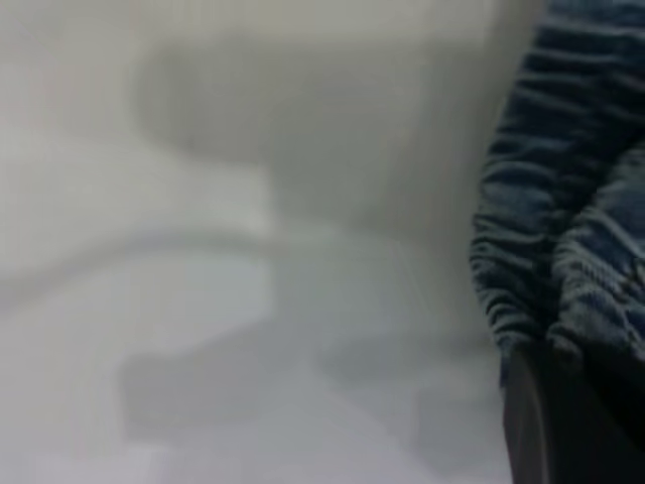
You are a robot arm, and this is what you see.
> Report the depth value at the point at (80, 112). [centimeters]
16.3 centimeters.
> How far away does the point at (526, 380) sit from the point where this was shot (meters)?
0.109 meters.
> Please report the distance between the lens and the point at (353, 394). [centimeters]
17.5 centimeters.
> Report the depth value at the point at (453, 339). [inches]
7.0 inches.
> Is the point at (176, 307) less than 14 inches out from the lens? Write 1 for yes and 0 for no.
1
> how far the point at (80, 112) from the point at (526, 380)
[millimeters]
128 millimeters.
